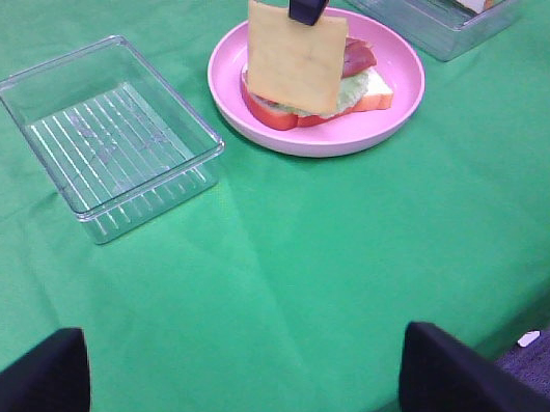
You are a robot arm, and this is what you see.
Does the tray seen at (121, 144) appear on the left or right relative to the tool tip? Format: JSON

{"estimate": "left"}

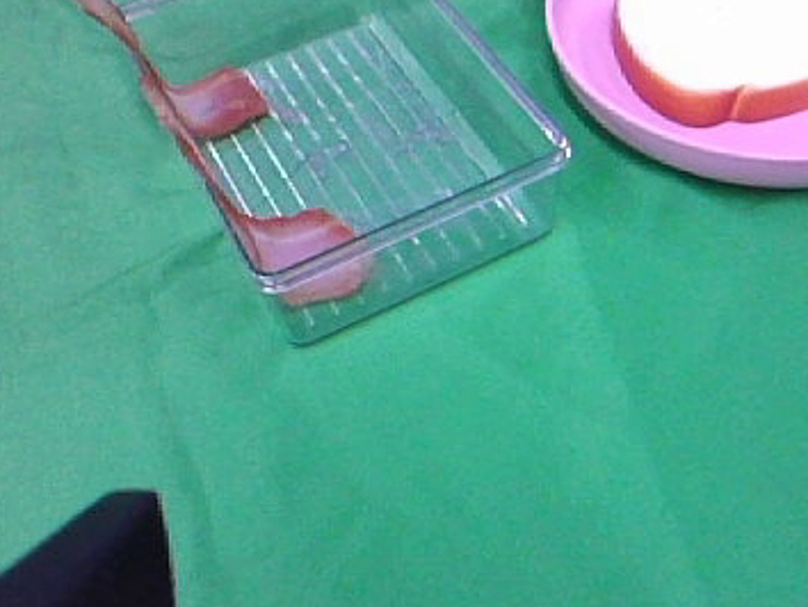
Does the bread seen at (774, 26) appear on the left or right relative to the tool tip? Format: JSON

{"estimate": "right"}

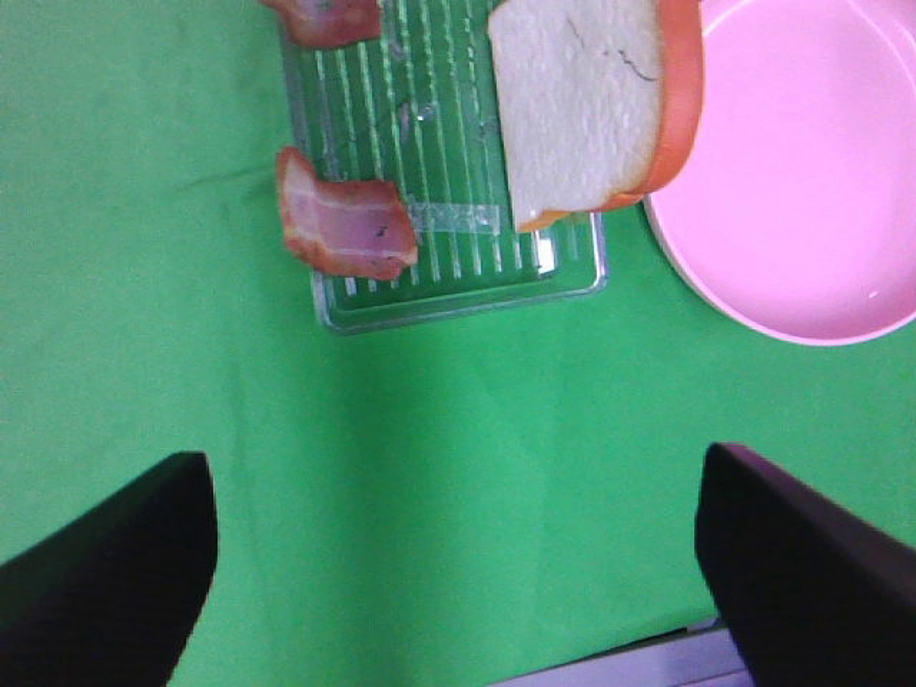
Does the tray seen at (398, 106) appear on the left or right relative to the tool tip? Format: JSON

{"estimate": "left"}

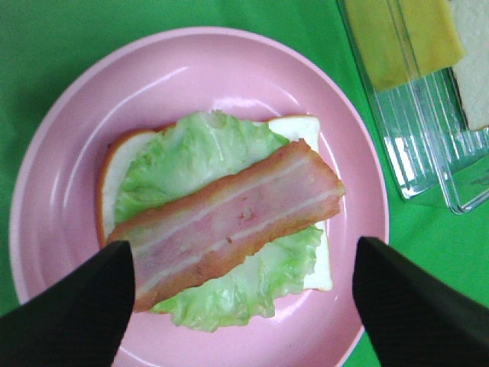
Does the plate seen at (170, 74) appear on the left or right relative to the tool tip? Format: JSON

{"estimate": "left"}

